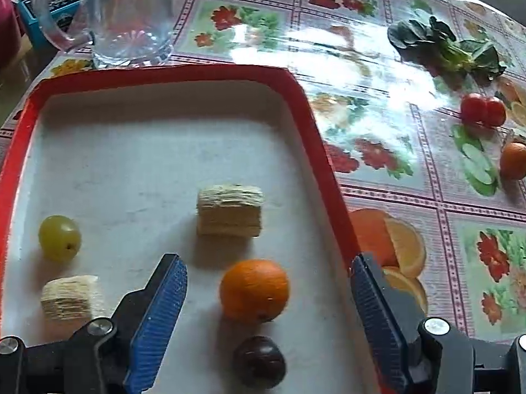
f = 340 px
Q: Work out which of the dark plum near (259,362) and the red-rimmed white tray near (168,81) is closer to the camera.
A: The dark plum, by the look of it.
Q: Edge to edge, how wide is the round orange near (253,290), in metres?
A: It measures about 0.034 m.
Q: Estimate the distance from the camera to the round orange near (253,290). I need it in metres.
A: I'd estimate 0.150 m.
